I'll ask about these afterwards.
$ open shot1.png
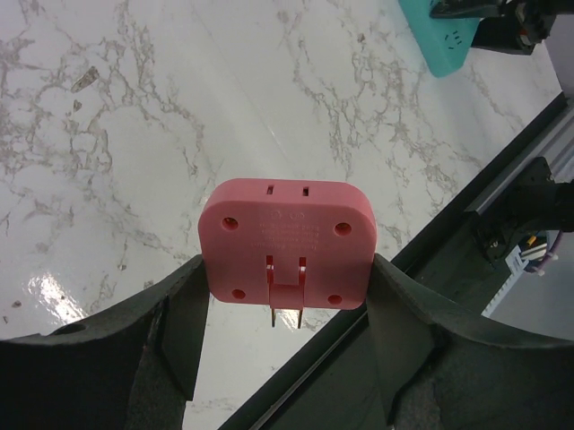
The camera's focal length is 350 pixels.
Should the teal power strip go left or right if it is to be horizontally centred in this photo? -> left
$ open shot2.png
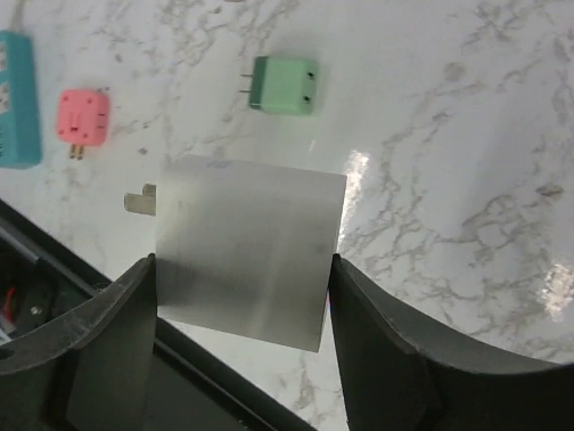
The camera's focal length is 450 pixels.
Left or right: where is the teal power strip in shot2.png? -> left
